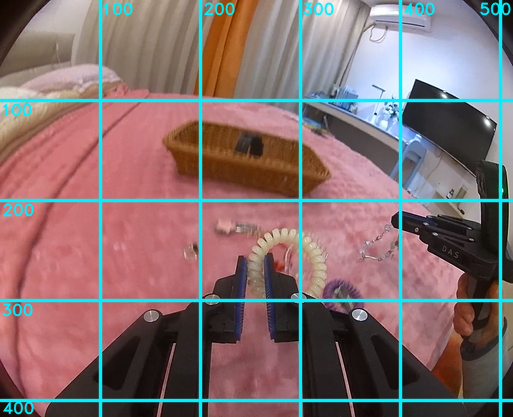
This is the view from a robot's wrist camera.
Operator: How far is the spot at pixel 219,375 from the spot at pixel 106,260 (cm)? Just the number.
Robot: 15.4
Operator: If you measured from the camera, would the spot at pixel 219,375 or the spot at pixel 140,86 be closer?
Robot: spot at pixel 219,375
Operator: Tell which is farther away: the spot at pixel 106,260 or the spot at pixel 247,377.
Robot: spot at pixel 106,260
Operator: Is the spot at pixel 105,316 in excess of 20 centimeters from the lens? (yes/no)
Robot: no
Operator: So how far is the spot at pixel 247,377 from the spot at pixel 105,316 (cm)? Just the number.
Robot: 12.9
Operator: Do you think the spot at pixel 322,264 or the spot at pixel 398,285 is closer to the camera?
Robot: spot at pixel 322,264
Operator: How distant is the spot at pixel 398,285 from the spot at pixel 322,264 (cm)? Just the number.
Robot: 22.0
